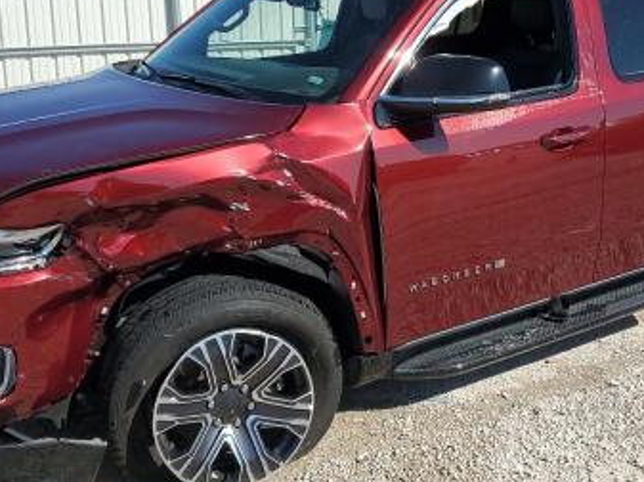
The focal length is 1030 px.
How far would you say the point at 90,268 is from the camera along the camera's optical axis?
11.0ft

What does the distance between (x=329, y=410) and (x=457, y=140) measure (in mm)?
1157

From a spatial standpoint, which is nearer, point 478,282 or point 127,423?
point 127,423

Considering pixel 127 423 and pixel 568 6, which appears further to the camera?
pixel 568 6

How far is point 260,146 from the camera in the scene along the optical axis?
142 inches

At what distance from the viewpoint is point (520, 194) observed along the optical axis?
420cm

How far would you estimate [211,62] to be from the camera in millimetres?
4586

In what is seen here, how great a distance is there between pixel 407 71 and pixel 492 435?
1.55m

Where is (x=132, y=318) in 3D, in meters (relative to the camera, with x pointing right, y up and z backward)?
(-0.64, -0.26, -3.52)

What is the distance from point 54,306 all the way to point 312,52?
1.58 meters

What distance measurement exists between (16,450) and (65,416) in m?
0.20

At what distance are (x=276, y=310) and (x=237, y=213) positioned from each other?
0.39 m

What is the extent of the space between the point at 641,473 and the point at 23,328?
2.35 metres

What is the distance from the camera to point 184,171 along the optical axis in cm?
345

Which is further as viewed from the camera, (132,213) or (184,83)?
(184,83)

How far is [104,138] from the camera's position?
357 cm

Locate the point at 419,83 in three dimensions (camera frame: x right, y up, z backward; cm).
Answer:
(37, 59, -383)

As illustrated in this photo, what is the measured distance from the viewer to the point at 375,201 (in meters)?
3.82

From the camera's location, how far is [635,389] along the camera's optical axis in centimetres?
468

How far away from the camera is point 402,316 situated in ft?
13.2

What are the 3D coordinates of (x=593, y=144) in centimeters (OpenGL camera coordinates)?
(118, 42, -440)
